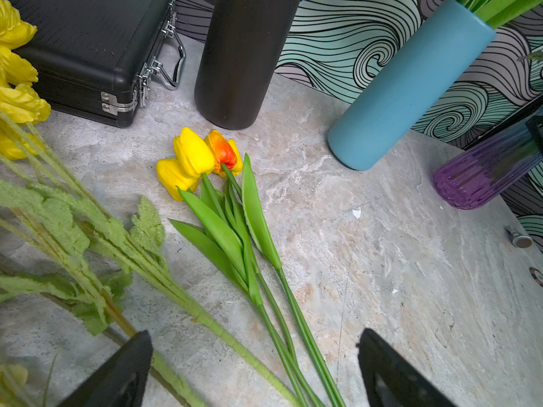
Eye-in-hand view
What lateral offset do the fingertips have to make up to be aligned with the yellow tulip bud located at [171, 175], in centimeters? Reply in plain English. Compared with the fingertips, the yellow tulip bud located at [171, 175] sits off to the side by 8.5 cm to the left.
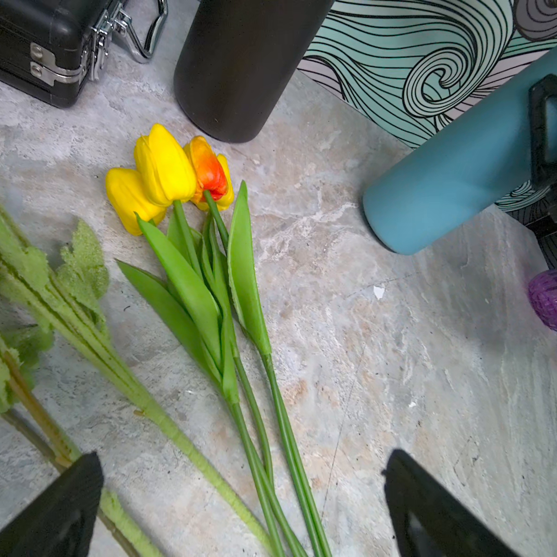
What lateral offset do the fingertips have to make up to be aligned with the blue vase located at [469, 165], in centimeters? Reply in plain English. Compared with the fingertips, the blue vase located at [469, 165] sits off to the side by 21.5 cm to the right.
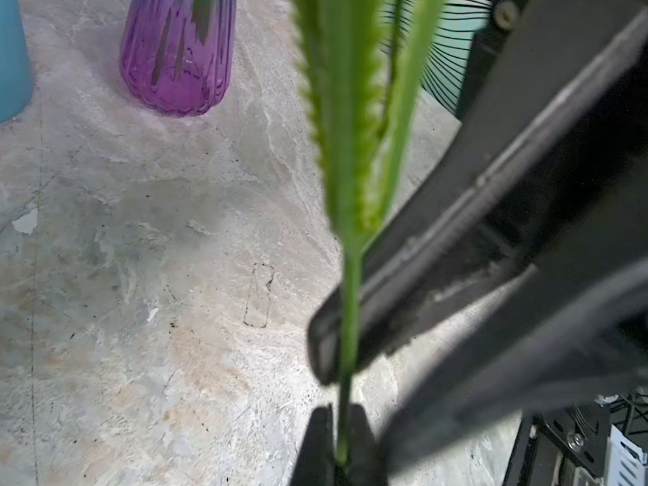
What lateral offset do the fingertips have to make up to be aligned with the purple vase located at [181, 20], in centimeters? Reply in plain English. Compared with the fingertips, the purple vase located at [181, 20] sits off to the side by 13.6 cm to the left.
